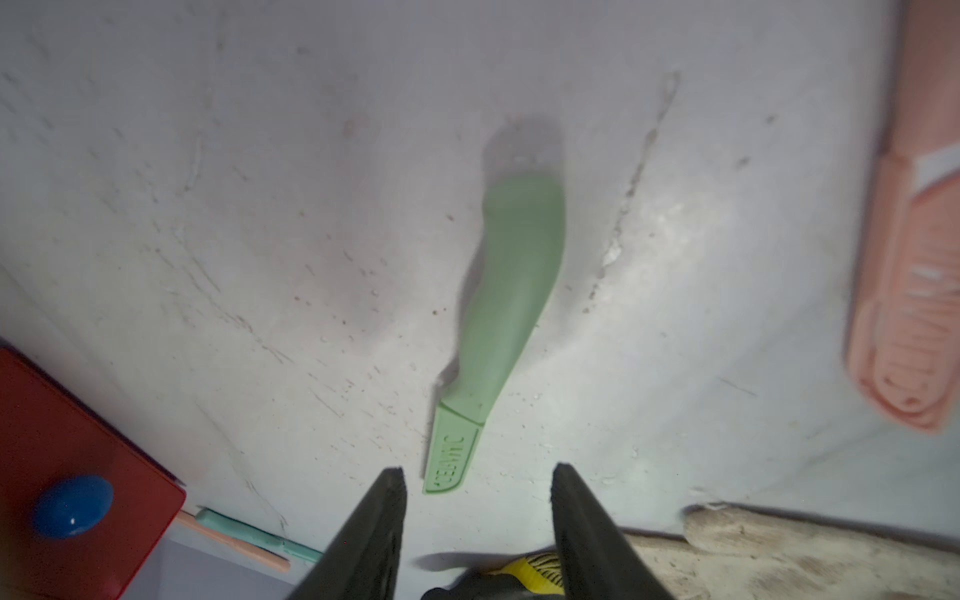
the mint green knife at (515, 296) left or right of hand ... right
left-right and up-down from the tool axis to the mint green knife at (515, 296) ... right by 1 centimeter, up by 5 centimeters
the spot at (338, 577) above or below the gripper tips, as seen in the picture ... below
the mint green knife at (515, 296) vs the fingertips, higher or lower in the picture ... higher
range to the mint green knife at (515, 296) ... 9 centimeters
